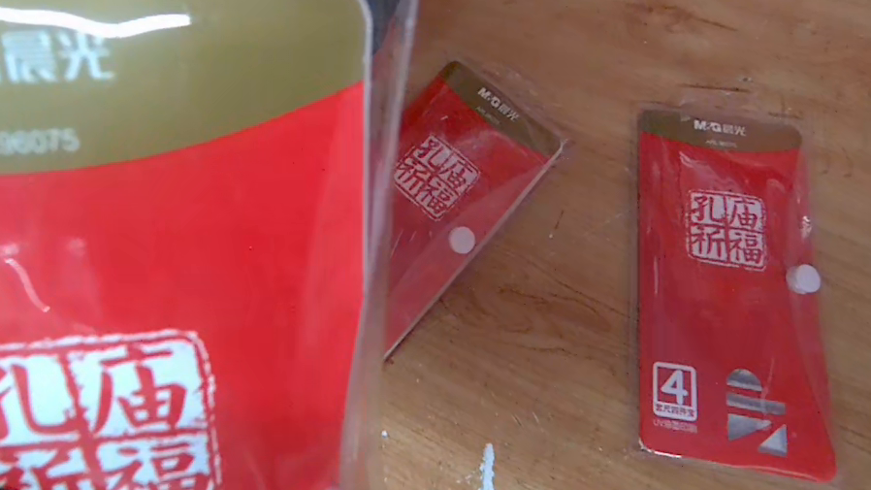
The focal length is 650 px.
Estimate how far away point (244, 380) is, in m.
0.09
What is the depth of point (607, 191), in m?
0.34
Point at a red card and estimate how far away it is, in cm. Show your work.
Location: (731, 359)
Opposite edges: (734, 117), (738, 466)
Size in pixels = sqrt((738 - 734)^2 + (466 - 117)^2) = 349 px
Physical size: about 16.4 cm
Distance from the camera = focal length * physical size / size in pixels = 650 * 16.4 / 349 = 30.5 cm
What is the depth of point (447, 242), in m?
0.33
